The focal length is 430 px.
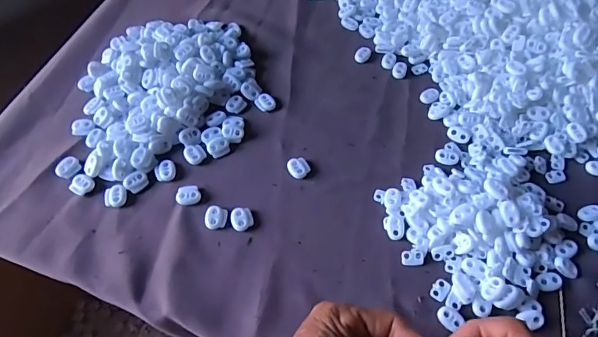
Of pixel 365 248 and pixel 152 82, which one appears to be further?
pixel 152 82

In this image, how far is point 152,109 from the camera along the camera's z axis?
0.441 m

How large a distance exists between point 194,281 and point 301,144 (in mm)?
167

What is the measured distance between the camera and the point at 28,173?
1.383 ft

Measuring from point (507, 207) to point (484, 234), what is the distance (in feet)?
0.100

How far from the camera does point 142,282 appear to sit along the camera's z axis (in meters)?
0.366

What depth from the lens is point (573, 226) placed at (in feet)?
1.292

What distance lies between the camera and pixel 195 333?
0.351 m

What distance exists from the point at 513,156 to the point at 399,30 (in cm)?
19.4

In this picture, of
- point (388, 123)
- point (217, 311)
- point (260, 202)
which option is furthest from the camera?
point (388, 123)

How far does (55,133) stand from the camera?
445 mm

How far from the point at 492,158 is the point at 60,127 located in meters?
0.439

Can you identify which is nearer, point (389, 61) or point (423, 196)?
point (423, 196)

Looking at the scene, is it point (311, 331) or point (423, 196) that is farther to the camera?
point (423, 196)

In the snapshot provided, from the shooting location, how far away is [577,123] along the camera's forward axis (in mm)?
441

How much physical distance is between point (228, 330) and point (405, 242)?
6.65 inches

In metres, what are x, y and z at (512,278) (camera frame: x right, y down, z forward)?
(0.179, 0.092, 0.363)

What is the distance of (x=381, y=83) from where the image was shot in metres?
0.484

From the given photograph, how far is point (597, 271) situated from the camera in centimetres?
37.4

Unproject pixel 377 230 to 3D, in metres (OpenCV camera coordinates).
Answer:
(0.071, 0.056, 0.395)

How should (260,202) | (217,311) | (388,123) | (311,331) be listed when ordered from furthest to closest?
(388,123)
(260,202)
(217,311)
(311,331)

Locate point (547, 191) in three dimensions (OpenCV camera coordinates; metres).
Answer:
(0.240, 0.022, 0.420)

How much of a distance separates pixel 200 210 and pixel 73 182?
0.402 feet
